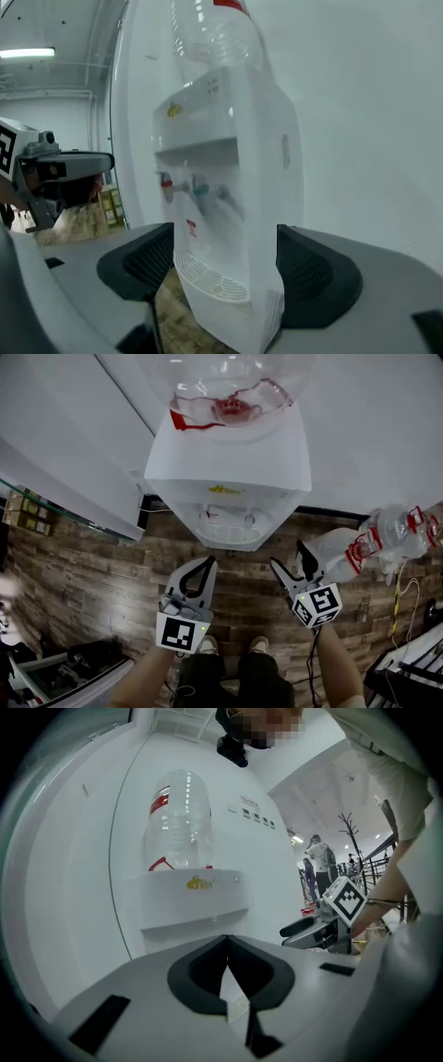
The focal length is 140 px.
Am I right that the dispenser located at (225,268) is closer to the camera than the surface at (231,100), or not? (yes/no) Answer: no
How far away does the surface at (343,191) sit from the point where this was shot? Answer: approximately 0.299 m
I need to know if the surface at (191,181) is closer than 0.5 m to the camera. (yes/no) Answer: yes
Distance from camera: which is greater, the surface at (104,169) or the surface at (201,286)? Answer: the surface at (201,286)
